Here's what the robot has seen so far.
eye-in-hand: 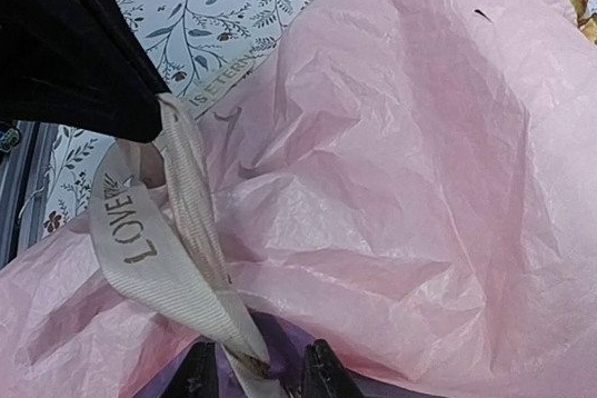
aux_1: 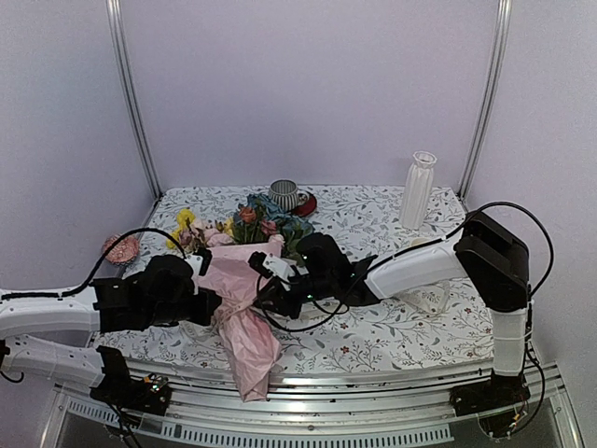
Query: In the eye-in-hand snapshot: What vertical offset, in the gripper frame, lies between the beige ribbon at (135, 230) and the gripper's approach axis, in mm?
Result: In the eye-in-hand camera, the up/down gap between the gripper's aim and the beige ribbon at (135, 230) is 20mm up.
